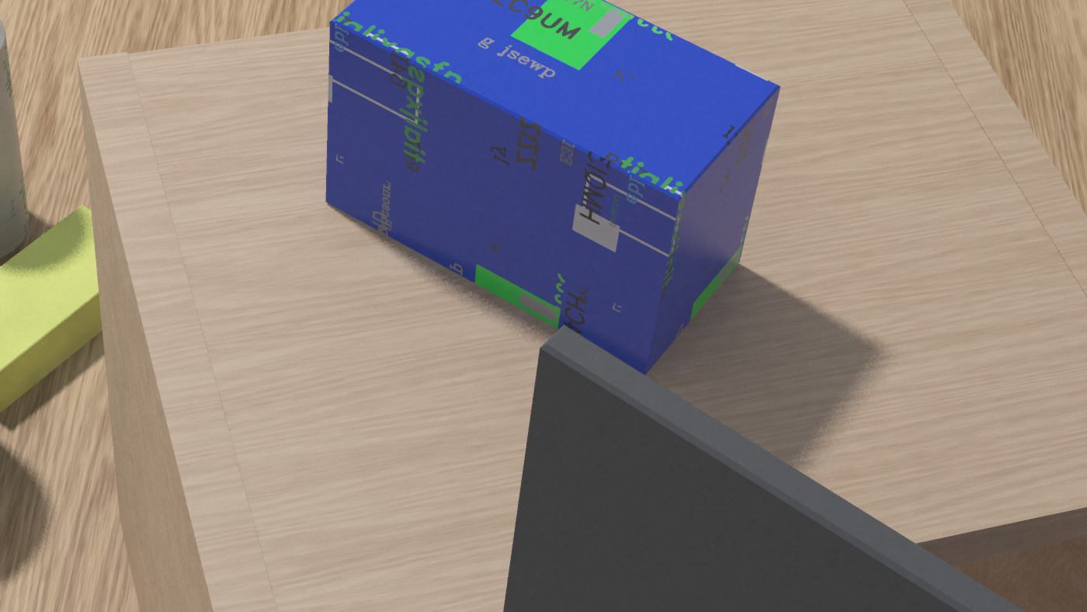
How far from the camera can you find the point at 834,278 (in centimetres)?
73.0

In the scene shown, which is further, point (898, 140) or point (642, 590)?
point (898, 140)

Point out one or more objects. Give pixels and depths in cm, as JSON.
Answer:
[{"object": "box", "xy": [550, 156], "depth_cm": 65.2}]

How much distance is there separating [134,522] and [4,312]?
179 mm

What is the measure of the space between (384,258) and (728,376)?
0.396ft

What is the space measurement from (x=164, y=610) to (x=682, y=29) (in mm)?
291

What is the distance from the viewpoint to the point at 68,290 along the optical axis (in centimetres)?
102.5

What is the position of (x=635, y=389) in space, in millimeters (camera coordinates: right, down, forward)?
(18, 16, 418)

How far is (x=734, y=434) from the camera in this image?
1.354ft

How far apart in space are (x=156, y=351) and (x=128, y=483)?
0.211 m

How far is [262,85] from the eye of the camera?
2.515 feet

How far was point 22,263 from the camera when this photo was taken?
1.033 metres

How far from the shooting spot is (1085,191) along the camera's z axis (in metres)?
1.175

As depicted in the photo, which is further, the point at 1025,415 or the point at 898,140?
the point at 898,140

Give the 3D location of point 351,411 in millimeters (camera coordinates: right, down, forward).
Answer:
(-60, 33, 673)

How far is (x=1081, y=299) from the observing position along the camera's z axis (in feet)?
2.407

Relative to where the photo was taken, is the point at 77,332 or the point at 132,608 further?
the point at 77,332

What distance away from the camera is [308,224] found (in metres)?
0.724
